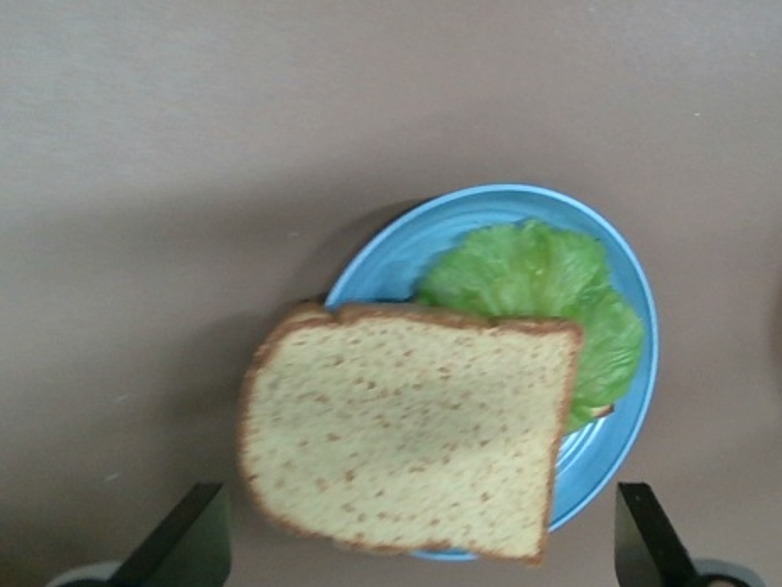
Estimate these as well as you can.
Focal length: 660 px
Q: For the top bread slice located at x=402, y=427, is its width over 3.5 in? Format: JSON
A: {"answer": true}
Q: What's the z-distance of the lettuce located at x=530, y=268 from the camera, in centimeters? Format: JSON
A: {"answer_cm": 33.7}
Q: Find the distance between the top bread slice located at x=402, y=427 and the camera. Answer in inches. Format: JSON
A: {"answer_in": 11.7}
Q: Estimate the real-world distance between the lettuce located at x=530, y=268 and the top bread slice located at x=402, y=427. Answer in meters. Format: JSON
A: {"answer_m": 0.103}
